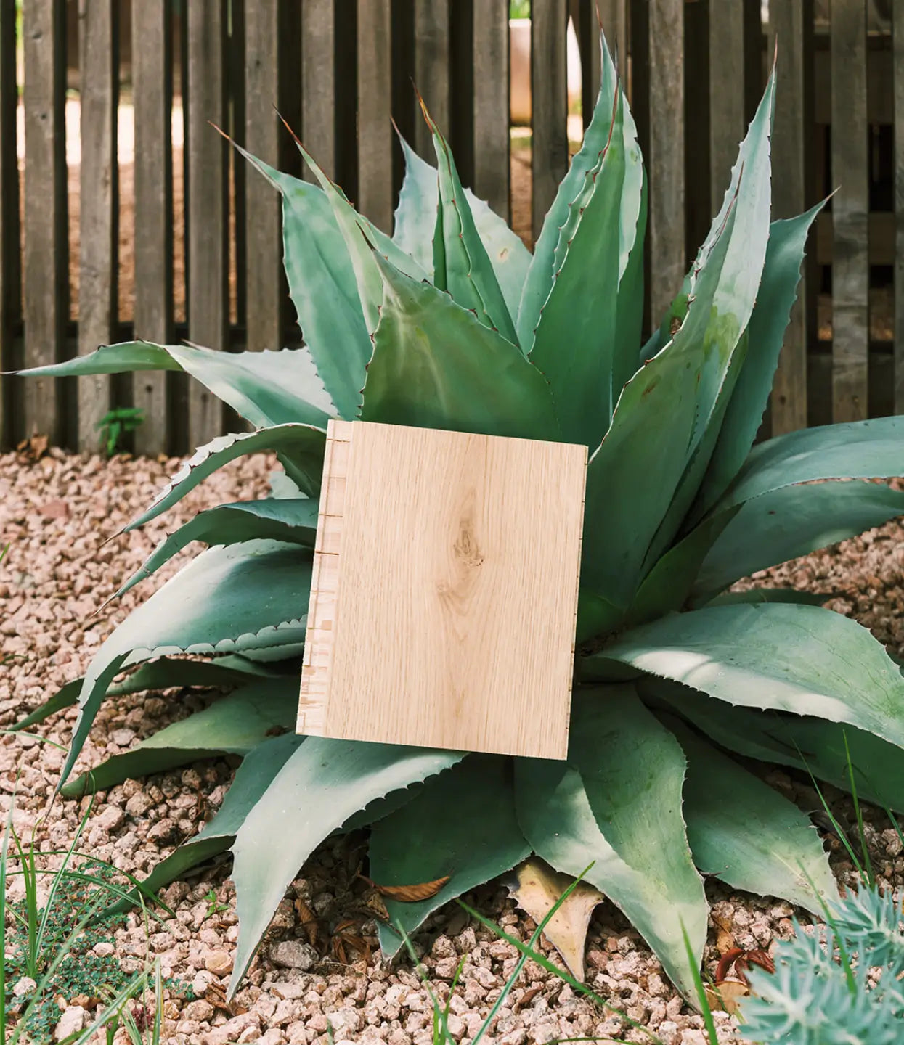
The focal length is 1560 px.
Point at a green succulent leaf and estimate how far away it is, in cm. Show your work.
Pixel: (595, 291)
Endpoints: (570, 441), (616, 90)
Span in the image = √((616 − 570)² + (441 − 90)²) = 354 px
Real span ≈ 29.2 cm
Distance = focal length × real span / span in the image = 1560 × 29.2 / 354 = 128.7 cm
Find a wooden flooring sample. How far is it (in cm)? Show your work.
Pixel: (445, 591)
Endpoints: (436, 744), (452, 434)
Span in the image = √((452 − 436)² + (744 − 434)²) = 310 px
Real span ≈ 23.3 cm
Distance = focal length × real span / span in the image = 1560 × 23.3 / 310 = 117.3 cm
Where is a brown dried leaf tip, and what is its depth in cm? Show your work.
Pixel: (411, 890)
Endpoints: (380, 893), (444, 884)
Span in the image = √((444 − 380)² + (893 − 884)²) = 65 px
Real span ≈ 5.0 cm
Distance = focal length × real span / span in the image = 1560 × 5.0 / 65 = 120.0 cm
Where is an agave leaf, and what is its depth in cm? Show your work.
Pixel: (677, 394)
Endpoints: (602, 595), (773, 76)
Span in the image = √((773 − 602)² + (595 − 76)²) = 546 px
Real span ≈ 44.7 cm
Distance = focal length × real span / span in the image = 1560 × 44.7 / 546 = 127.7 cm
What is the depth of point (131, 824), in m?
1.366
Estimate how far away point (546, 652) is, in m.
1.166
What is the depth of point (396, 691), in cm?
115.8
